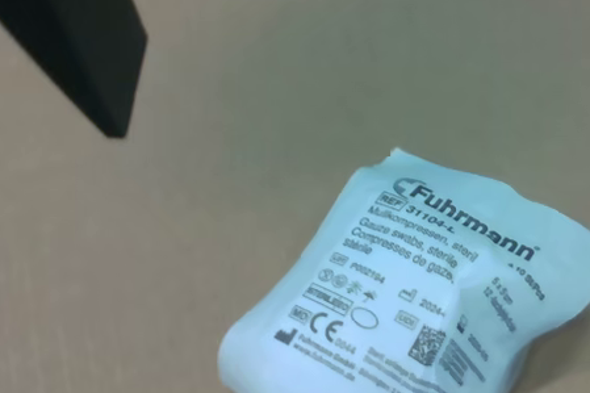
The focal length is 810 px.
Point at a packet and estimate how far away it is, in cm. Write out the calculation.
Pixel: (417, 314)
Edge pixels: (310, 241), (511, 386)
Size in the image = √((511 − 310)² + (386 − 241)²) = 248 px
True size ≈ 6.1 cm
Distance from the camera = focal length × true size / size in the image = 810 × 6.1 / 248 = 19.9 cm
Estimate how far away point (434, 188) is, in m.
0.217
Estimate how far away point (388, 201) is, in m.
0.210
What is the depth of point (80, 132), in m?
0.248
